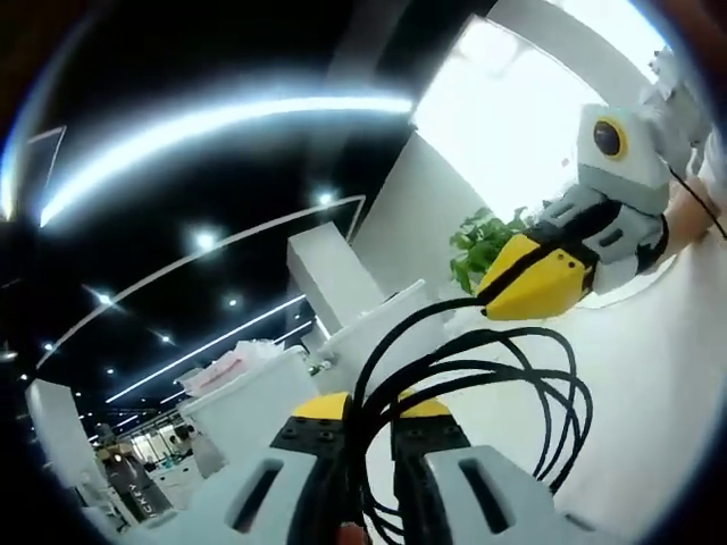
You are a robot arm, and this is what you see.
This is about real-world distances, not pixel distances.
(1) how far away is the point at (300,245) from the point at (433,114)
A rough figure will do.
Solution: Best guess: 2.5 m.
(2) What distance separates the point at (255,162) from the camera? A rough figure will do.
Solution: It's roughly 2.1 m from the lens.
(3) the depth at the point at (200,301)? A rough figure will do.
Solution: The depth is 3.2 m.
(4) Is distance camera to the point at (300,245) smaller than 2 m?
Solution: No
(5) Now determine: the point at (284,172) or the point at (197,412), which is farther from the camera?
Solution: It would be the point at (284,172).
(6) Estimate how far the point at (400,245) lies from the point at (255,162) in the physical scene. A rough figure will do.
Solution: About 2.5 m, straight-line.
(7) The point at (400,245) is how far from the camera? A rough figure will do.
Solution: About 3.8 m from the camera.
